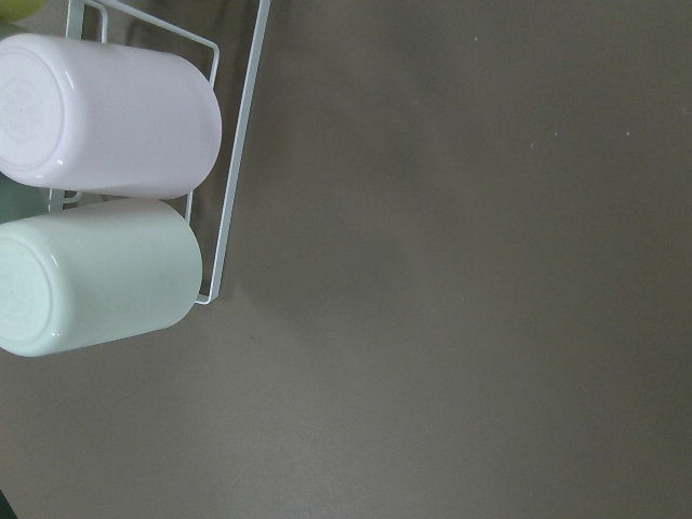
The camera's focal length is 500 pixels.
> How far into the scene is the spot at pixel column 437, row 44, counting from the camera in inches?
roughly 12.2 in
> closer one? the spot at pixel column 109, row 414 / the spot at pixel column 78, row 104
the spot at pixel column 78, row 104
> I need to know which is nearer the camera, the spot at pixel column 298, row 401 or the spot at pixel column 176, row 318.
the spot at pixel column 176, row 318
